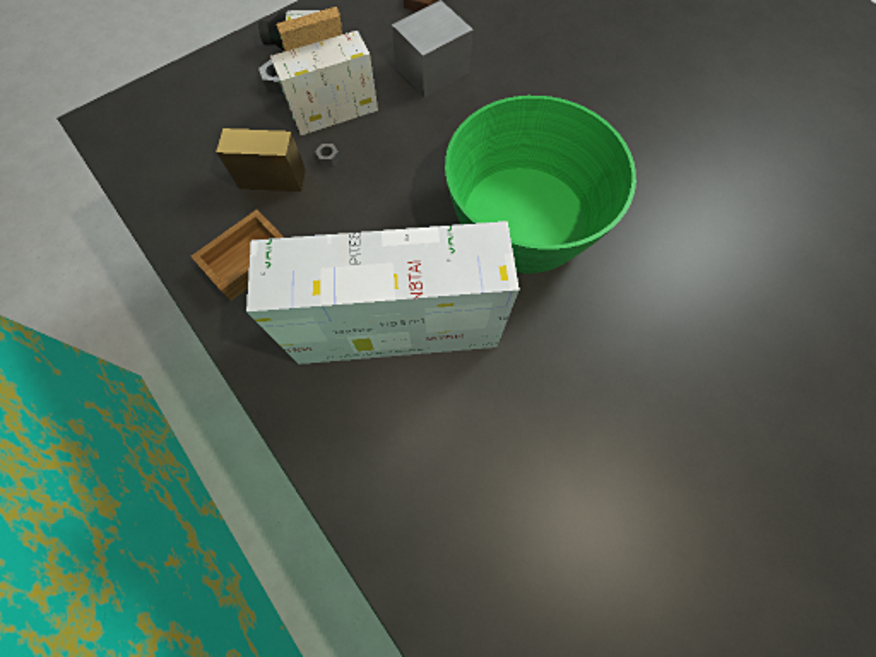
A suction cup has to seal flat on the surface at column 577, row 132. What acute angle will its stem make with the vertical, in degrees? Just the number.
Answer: 78
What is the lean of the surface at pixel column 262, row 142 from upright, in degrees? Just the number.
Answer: 90
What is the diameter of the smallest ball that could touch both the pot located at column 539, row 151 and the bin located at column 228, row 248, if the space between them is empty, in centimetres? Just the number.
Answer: 19
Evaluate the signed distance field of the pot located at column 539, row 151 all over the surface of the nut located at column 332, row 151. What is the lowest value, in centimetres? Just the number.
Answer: 17
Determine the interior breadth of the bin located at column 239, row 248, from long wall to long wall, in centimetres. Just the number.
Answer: 5
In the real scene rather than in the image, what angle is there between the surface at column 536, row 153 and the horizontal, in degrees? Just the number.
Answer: 74
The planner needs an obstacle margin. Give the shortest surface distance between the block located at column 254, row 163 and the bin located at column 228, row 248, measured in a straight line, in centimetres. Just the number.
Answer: 5
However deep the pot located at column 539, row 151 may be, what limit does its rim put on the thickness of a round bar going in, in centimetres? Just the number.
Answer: 19
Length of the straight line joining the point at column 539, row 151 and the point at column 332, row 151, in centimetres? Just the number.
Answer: 27
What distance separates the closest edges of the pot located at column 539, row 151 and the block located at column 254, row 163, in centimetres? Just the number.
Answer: 19
